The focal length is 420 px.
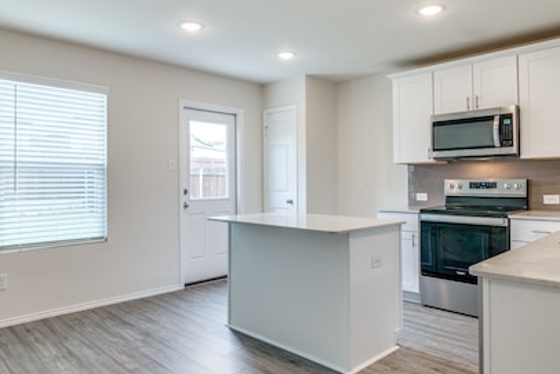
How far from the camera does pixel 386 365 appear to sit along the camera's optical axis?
2717 millimetres

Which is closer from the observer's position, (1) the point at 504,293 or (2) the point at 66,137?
(1) the point at 504,293

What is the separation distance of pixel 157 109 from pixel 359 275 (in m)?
2.90

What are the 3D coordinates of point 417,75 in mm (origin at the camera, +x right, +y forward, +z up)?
(1408, 4258, 1146)

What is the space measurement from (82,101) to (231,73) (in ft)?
5.67

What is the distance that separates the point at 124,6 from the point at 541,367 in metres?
3.15

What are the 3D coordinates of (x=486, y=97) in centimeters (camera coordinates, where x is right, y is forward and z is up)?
(189, 380, 82)

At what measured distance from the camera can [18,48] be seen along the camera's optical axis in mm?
3517

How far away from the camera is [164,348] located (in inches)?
118

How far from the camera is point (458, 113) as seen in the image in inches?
154

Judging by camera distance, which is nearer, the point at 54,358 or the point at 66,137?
the point at 54,358

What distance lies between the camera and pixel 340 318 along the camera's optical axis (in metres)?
2.63

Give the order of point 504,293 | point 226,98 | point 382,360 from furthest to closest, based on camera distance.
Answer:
point 226,98 > point 382,360 > point 504,293

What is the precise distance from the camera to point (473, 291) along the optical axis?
11.8ft

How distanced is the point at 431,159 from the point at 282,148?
188 cm

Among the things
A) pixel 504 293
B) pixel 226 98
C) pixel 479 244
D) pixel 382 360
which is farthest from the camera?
pixel 226 98

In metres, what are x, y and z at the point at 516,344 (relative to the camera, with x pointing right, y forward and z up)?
(0.76, 1.35, -0.50)

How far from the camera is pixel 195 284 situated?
479 centimetres

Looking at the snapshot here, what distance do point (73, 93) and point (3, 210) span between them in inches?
47.2

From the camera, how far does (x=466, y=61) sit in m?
3.87

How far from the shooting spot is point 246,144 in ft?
17.5

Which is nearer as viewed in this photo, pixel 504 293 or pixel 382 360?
pixel 504 293

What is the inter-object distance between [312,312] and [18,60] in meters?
3.17
